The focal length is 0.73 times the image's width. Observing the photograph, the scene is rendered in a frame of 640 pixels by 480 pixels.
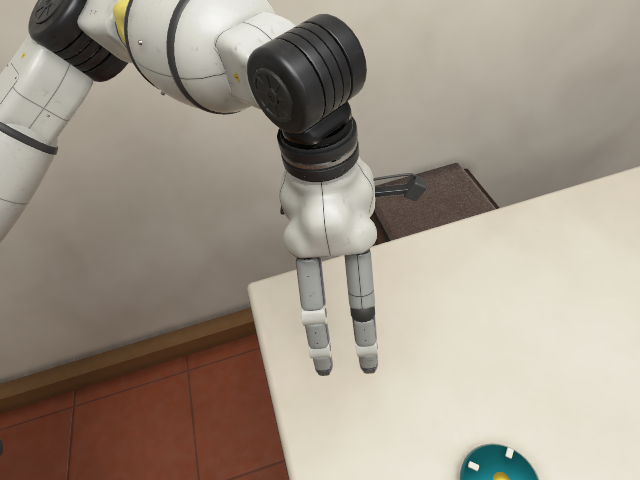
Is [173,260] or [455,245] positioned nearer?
[455,245]

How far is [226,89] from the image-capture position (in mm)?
490

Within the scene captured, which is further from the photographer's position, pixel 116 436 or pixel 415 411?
pixel 116 436

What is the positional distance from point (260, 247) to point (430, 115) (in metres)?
0.736

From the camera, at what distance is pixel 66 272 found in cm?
152.9

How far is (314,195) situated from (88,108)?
93.6 cm

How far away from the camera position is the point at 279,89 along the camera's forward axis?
409 mm

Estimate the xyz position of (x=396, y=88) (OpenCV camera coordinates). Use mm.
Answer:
(226, -448, 1387)

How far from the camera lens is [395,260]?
110.3 cm

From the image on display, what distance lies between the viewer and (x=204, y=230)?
1.567m

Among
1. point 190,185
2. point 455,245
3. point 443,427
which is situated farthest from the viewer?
point 190,185

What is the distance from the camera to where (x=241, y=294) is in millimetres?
1853

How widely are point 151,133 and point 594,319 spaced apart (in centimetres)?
115.1

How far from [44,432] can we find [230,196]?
1163mm

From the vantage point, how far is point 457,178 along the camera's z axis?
5.299ft

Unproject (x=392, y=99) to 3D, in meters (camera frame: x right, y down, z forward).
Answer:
(0.218, -0.422, 1.410)

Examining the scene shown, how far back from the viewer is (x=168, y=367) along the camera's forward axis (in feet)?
6.146

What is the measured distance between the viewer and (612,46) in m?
1.500

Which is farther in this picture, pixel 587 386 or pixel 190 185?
pixel 190 185

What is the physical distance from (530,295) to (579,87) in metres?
0.964

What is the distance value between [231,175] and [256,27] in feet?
3.317

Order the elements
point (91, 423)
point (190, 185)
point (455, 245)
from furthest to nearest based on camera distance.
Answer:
point (91, 423)
point (190, 185)
point (455, 245)

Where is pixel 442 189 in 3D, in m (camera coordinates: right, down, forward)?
(0.414, -0.171, 1.588)
